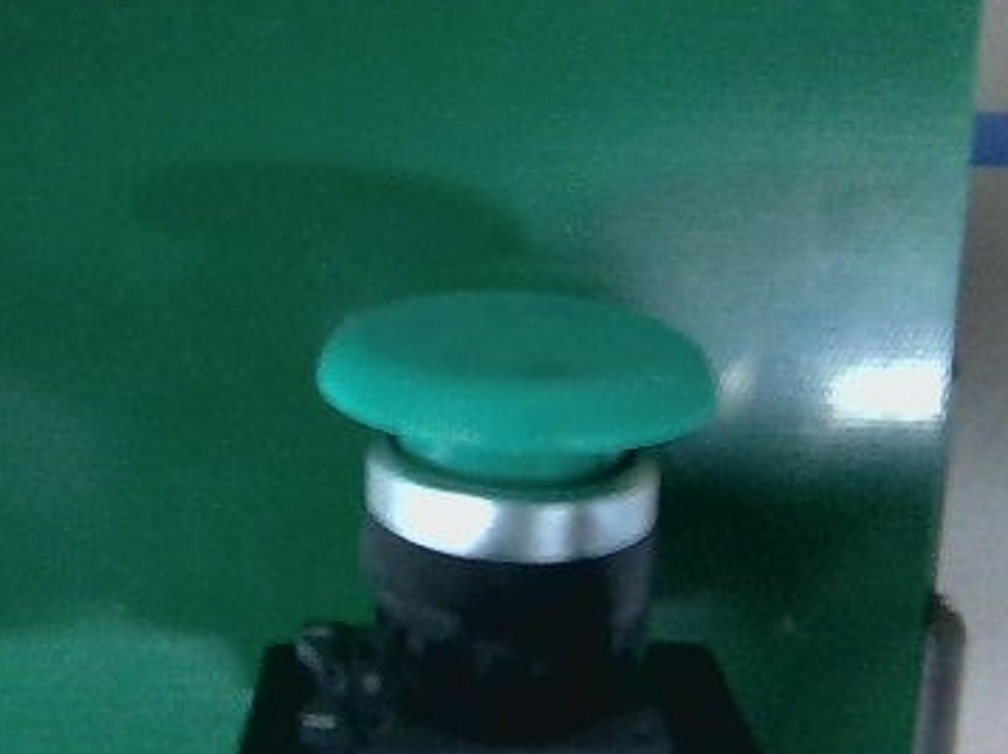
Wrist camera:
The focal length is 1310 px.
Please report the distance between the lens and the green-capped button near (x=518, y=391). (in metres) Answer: 0.136 metres
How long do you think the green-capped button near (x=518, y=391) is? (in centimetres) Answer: 4.3 centimetres
